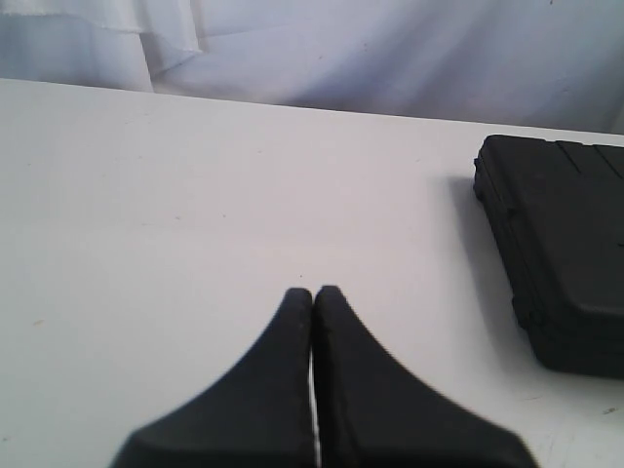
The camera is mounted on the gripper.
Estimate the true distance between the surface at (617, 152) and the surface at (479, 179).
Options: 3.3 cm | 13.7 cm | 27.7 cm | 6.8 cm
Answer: 13.7 cm
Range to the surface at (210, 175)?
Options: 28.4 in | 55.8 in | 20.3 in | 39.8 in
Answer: 20.3 in
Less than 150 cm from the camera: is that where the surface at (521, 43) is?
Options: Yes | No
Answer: Yes
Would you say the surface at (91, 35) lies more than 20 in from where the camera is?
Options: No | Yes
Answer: Yes
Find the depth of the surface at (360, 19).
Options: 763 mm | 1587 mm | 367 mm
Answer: 763 mm
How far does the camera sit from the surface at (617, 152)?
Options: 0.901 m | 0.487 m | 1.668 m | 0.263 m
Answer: 0.487 m
